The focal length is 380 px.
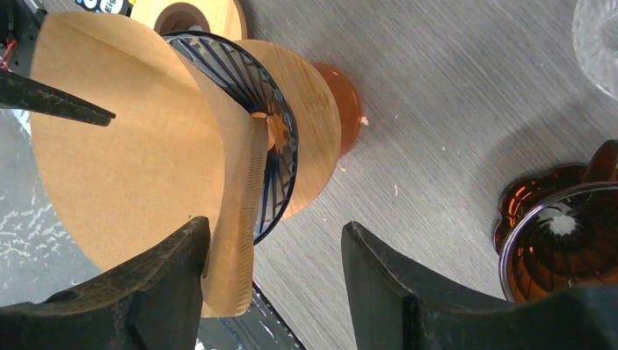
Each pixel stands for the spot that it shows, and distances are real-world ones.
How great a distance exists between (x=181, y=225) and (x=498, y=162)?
0.255 metres

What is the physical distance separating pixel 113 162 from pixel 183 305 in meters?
0.065

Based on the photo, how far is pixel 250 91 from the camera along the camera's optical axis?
0.148 metres

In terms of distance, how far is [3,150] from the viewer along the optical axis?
465 millimetres

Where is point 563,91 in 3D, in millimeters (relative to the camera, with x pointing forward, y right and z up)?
(280, 180, 59)

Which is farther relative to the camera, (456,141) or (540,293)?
(456,141)

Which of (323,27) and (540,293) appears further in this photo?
(323,27)

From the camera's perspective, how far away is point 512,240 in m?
0.232

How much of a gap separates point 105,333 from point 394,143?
0.288 metres

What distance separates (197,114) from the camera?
0.120 metres

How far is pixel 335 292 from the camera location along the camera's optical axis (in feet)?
1.209

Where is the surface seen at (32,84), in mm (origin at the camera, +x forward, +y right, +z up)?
(104, -80, 26)

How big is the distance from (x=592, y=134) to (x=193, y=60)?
280mm

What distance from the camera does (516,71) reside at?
0.938 ft

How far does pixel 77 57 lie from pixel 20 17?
0.393 meters

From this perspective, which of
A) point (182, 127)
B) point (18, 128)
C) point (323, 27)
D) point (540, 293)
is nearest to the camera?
point (182, 127)

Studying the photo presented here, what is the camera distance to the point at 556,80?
280 millimetres

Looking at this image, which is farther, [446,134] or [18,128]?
[18,128]

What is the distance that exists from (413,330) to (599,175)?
8.79 inches

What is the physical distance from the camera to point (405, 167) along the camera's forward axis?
324 millimetres

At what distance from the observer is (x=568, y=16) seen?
27.0 centimetres

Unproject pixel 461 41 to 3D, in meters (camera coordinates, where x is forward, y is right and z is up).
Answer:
(0.292, 0.114, 0.099)

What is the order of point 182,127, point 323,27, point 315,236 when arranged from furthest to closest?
point 315,236 > point 323,27 > point 182,127
